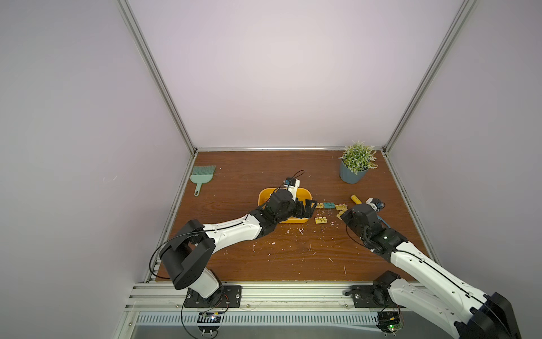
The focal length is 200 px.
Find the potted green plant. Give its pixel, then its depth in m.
(358, 157), 0.961 m
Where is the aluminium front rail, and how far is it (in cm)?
(294, 296), 76.2 cm
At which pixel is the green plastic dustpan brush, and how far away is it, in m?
(201, 175), 1.122 m
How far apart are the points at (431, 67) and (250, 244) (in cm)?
108.5
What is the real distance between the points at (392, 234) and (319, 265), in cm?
35.2
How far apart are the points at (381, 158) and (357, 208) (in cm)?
67.9
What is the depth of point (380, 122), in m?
1.121
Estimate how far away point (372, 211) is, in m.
0.609
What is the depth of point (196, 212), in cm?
99.0
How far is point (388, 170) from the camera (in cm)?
114.5
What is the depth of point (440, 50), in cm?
82.8
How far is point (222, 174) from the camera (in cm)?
112.6
